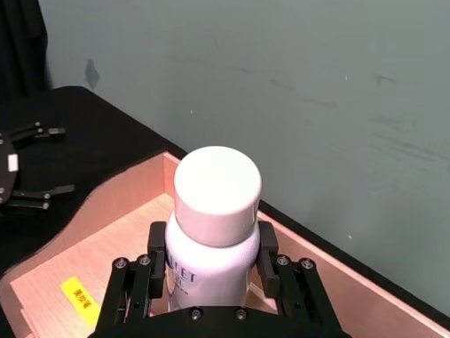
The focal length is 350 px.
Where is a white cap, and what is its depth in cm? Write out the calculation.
Location: (217, 182)
Endpoints: (217, 147), (217, 246)
Apparent size = 246 - 147 = 99 px
Actual size ~ 3.8 cm
Depth = focal length * actual size / apparent size = 350 * 3.8 / 99 = 13.4 cm
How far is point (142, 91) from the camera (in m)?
0.674
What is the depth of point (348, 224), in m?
0.426
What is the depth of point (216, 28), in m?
0.480
